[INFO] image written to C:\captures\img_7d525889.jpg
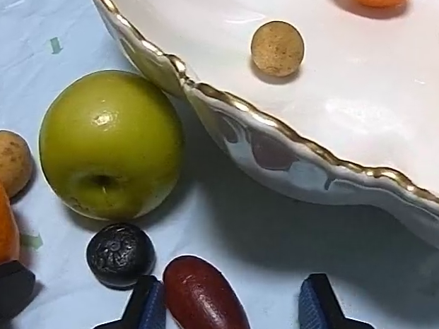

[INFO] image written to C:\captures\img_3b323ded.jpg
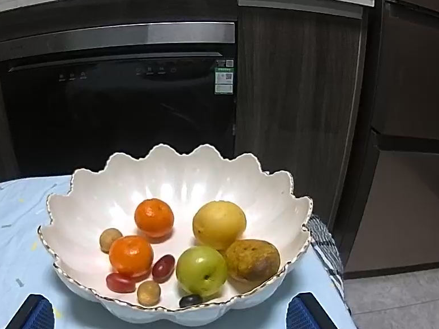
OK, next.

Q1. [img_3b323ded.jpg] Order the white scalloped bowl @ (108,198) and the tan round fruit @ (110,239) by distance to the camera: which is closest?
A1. the tan round fruit

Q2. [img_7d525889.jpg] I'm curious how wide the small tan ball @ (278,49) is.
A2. 2.1 centimeters

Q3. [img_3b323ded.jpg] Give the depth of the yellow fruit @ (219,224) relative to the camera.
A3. 35.7 centimeters

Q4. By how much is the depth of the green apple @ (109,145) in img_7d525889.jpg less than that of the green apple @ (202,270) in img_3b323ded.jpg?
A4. 19.1 centimeters

